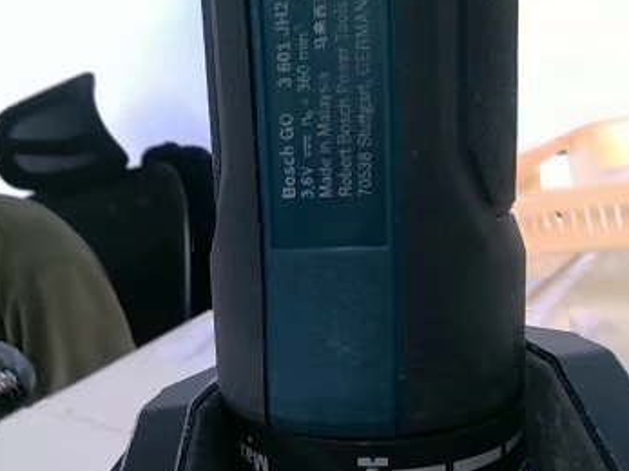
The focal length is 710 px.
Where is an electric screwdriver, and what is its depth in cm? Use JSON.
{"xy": [370, 258], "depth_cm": 7.2}
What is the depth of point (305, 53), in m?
0.069
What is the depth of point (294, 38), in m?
0.069
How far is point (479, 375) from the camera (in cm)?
7.8
